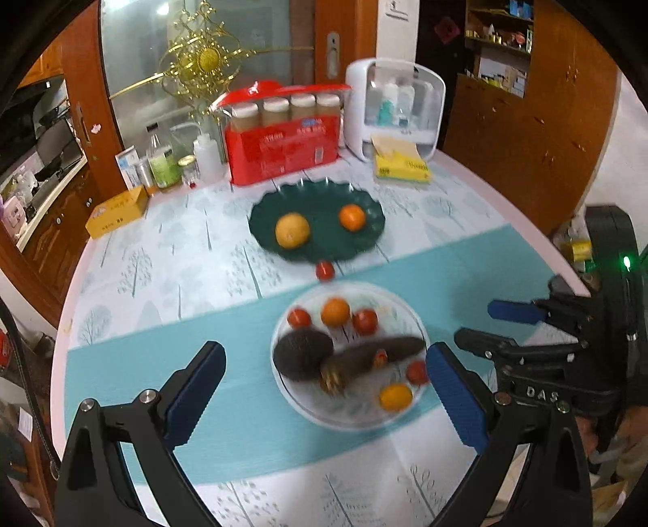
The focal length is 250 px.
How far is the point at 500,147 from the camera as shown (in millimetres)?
1398

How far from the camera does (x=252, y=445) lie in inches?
8.68

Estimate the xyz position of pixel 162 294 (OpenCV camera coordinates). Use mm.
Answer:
(-262, 33, 346)

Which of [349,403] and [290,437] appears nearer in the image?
[290,437]

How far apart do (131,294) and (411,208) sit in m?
0.573

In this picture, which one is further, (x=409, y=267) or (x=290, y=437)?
(x=409, y=267)

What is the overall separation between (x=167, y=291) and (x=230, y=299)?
0.395 feet

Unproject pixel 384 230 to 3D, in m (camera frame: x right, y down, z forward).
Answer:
(0.114, -0.082, 0.444)

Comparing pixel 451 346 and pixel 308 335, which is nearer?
pixel 308 335

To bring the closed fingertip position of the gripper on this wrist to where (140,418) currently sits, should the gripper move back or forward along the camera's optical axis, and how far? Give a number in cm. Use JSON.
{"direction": "back", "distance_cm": 7.8}

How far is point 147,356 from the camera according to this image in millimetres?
278

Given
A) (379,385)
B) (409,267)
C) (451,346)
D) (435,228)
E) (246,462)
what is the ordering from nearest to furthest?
(246,462) → (379,385) → (451,346) → (409,267) → (435,228)

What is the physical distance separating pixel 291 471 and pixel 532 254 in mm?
610

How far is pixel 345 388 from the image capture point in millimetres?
267

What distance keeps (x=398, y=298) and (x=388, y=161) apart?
1.143ft

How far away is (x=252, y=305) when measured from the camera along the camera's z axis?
340mm

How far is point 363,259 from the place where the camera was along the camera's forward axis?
15.62 inches

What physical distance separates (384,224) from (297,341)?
0.864 ft

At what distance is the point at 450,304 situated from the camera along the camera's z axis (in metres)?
0.341

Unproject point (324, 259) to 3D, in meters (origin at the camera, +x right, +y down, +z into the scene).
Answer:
(0.003, -0.022, 0.364)

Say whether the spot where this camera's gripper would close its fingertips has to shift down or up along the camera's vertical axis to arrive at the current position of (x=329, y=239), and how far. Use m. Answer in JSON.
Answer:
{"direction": "up", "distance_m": 0.094}

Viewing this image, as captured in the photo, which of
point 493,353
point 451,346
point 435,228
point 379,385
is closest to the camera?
point 493,353

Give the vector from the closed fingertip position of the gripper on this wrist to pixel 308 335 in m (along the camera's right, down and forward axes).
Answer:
(-0.014, 0.028, 0.123)

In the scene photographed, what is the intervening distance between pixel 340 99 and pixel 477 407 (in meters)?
0.633

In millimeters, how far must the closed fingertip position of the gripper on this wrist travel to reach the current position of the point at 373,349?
146

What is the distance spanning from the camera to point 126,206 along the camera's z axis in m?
0.452

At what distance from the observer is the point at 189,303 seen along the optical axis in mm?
339
